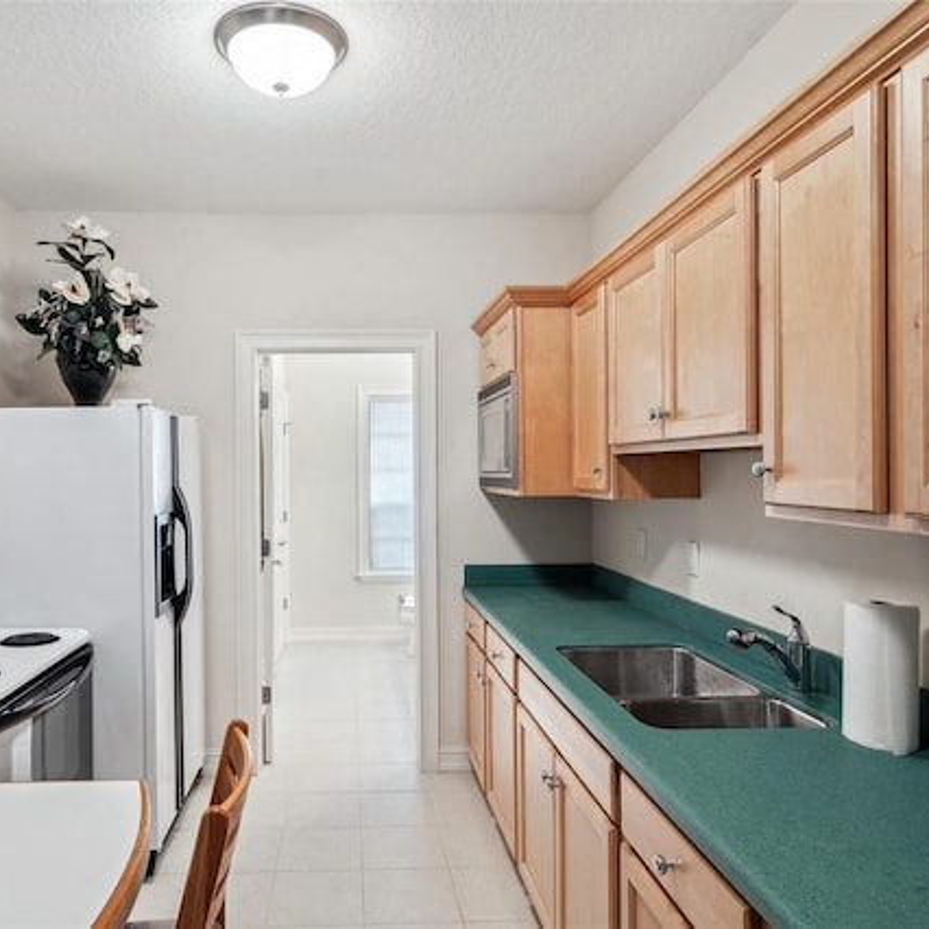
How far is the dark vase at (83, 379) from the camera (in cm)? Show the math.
Endpoints: (57, 369), (117, 369)
Real size ≈ 23.0 cm
Size in pixels = 117 - 57 = 60 px
Focal length ≈ 720 px
Depth = focal length × real size / size in pixels = 720 × 23.0 / 60 = 276.0 cm
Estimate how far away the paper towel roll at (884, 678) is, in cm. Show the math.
Endpoints: (881, 600), (881, 751)
Real size ≈ 28.2 cm
Size in pixels = 751 - 600 = 151 px
Depth = focal length × real size / size in pixels = 720 × 28.2 / 151 = 134.5 cm
